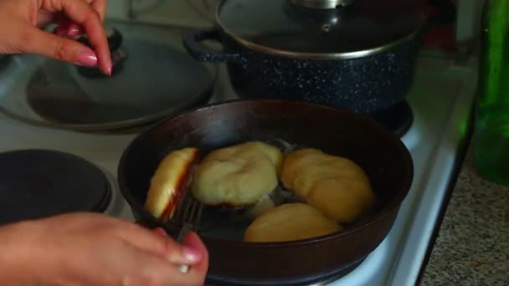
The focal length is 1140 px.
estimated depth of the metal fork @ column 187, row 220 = 106 centimetres
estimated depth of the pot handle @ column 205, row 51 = 114 centimetres
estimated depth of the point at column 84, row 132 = 125 centimetres
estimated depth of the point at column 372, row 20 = 117 centimetres
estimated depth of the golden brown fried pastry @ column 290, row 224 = 102 centimetres
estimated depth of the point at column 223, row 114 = 114 centimetres
